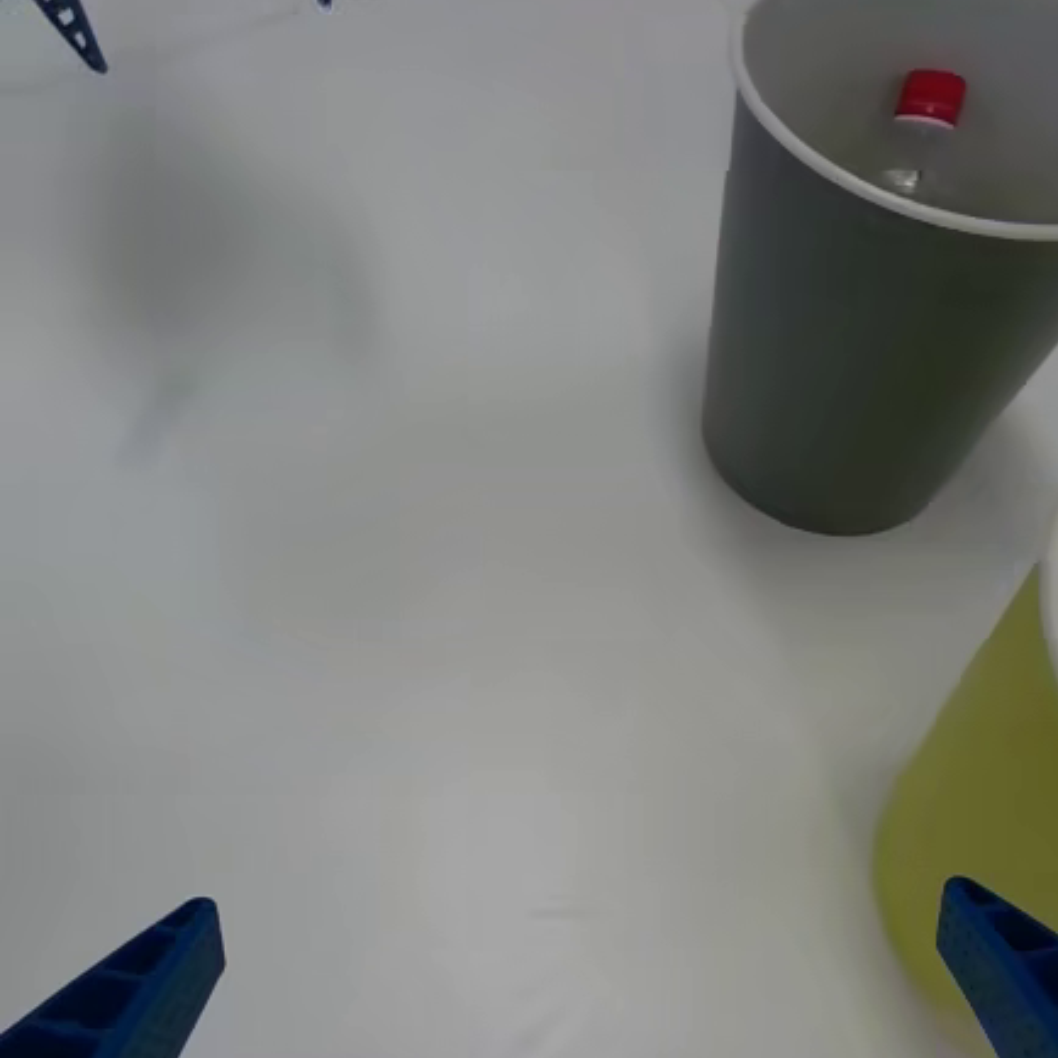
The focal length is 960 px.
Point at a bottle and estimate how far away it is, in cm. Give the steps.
Position in the image: (912, 154)
Edge pixels: (887, 127), (949, 140)
Apparent size = sqrt((949 - 887)**2 + (140 - 127)**2) = 63 px
Real size ~ 3.4 cm
Distance from the camera = focal length * real size / apparent size = 960 * 3.4 / 63 = 51.8 cm
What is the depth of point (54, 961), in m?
0.390
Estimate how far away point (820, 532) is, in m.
0.555
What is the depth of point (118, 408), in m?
0.541
